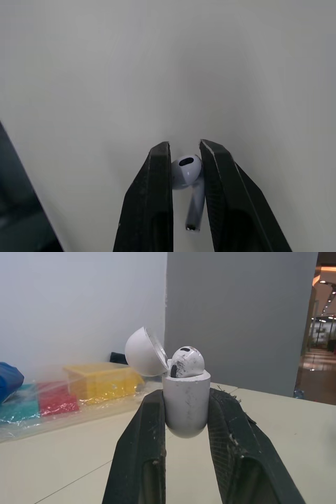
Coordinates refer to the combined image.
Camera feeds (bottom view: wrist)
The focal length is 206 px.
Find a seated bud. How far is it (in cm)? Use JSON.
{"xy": [185, 363], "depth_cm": 8.2}
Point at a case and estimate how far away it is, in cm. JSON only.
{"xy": [186, 402], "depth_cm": 8.1}
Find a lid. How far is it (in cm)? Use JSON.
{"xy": [144, 351], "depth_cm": 8.0}
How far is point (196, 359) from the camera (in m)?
0.083
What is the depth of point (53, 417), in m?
0.375
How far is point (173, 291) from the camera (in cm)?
83.9
